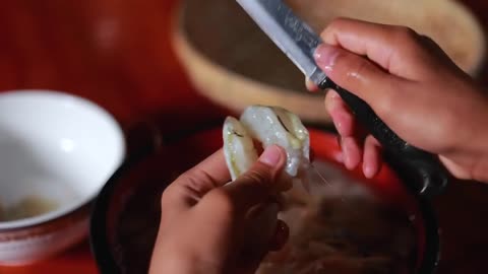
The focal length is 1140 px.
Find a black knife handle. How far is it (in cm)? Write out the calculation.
Location: (398, 148)
Edge pixels: (326, 78), (440, 191)
Size in pixels = sqrt((440 - 326)**2 + (191 - 78)**2) = 161 px
Real size ~ 11.0 cm
Distance from the camera = focal length * real size / size in pixels = 1140 * 11.0 / 161 = 77.9 cm
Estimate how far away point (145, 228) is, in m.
0.784
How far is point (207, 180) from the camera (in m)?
0.716
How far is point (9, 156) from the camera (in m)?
0.936
